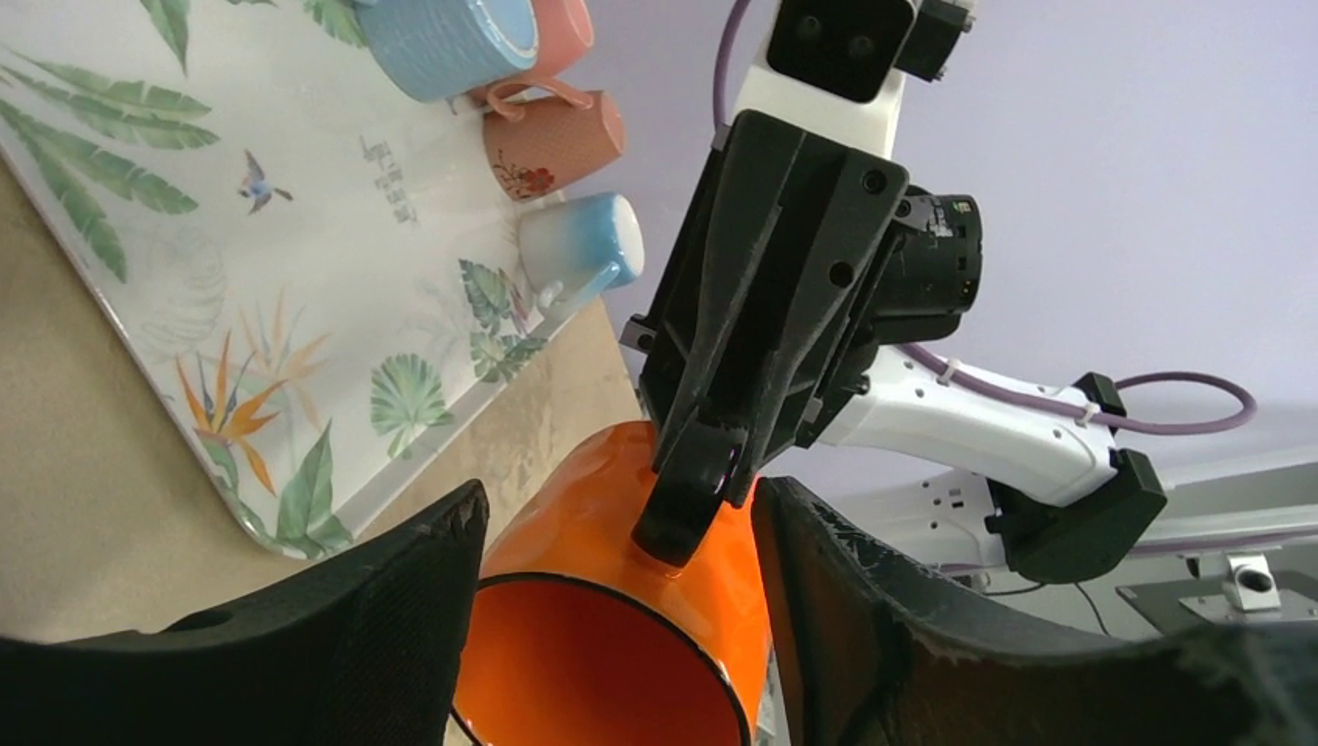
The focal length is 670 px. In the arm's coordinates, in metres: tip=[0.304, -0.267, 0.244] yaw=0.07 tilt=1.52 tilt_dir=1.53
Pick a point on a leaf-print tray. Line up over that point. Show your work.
Leaf-print tray: pixel (277, 209)
Going straight down, the gripper lands at: (4, 612)
Error right in the picture ≈ 0.011 m
Error up in the picture ≈ 0.210 m
Picture right, in the arm's axes = (cos(yaw), sin(yaw)) = (cos(0.07), sin(0.07)) = (0.998, 0.070)
Picture up, in the arm's axes = (-sin(yaw), cos(yaw)) = (-0.070, 0.998)
Move = error right × picture right + error up × picture up = 0.011 × (0.998, 0.070) + 0.210 × (-0.070, 0.998) = (-0.004, 0.210) m
New position = tip + move = (0.304, -0.267) + (-0.004, 0.210) = (0.300, -0.057) m
Distance to move = √((-0.004)² + 0.210²) = 0.210 m
Lined up already (within 0.02 m)? 0.210 ≥ 0.02, so no
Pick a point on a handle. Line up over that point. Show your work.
Handle: pixel (560, 306)
Going straight down, the gripper lands at: (4, 612)
Error right in the picture ≈ 0.237 m
Error up in the picture ≈ 0.317 m
Picture right, in the arm's axes = (cos(yaw), sin(yaw)) = (cos(0.07), sin(0.07)) = (0.998, 0.070)
Picture up, in the arm's axes = (-sin(yaw), cos(yaw)) = (-0.070, 0.998)
Move = error right × picture right + error up × picture up = 0.237 × (0.998, 0.070) + 0.317 × (-0.070, 0.998) = (0.214, 0.333) m
New position = tip + move = (0.304, -0.267) + (0.214, 0.333) = (0.518, 0.066) m
Distance to move = √(0.214² + 0.333²) = 0.396 m
Lined up already (within 0.02 m)? 0.396 ≥ 0.02, so no
